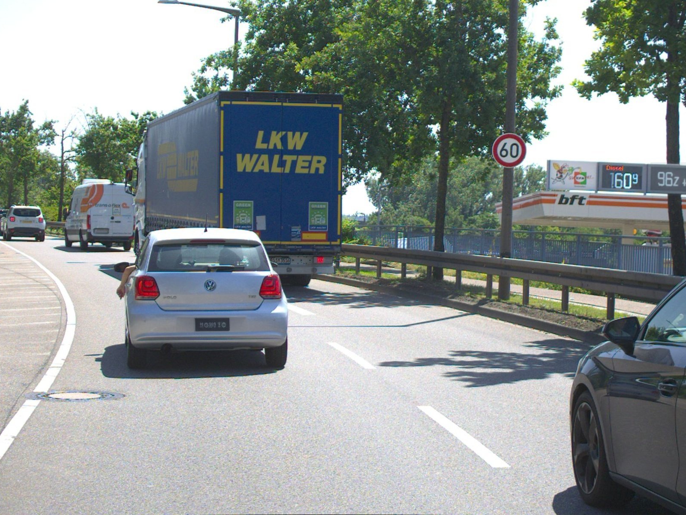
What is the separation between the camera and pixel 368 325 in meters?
21.0

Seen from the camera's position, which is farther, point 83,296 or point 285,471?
point 83,296

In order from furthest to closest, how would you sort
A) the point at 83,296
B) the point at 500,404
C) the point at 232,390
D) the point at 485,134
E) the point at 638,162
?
the point at 638,162 > the point at 485,134 > the point at 83,296 > the point at 232,390 > the point at 500,404

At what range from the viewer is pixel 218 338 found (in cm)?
1434

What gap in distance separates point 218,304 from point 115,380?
124 centimetres

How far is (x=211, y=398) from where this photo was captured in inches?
503

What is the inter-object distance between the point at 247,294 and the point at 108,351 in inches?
119

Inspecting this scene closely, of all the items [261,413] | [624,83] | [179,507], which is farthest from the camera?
[624,83]

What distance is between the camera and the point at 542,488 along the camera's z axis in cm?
877

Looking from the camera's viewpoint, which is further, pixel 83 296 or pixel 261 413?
pixel 83 296

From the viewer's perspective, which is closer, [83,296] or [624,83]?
[624,83]

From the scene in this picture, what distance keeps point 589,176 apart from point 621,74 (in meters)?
30.7

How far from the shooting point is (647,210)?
50.1 m

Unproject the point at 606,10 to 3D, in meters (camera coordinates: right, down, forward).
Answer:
(3.62, -3.38, 20.27)

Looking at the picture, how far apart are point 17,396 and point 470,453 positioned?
464 centimetres

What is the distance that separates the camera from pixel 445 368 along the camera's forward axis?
1543 cm

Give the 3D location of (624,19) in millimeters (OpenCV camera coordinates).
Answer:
(3652, -3076, 19166)

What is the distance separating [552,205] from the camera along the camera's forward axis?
50.4 meters

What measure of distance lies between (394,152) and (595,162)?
12032 millimetres

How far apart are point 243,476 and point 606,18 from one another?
1092 cm

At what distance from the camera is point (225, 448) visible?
1006cm

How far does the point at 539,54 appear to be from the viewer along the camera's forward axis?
105 ft

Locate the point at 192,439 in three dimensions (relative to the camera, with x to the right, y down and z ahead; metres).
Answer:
(-1.07, 1.28, 10.42)
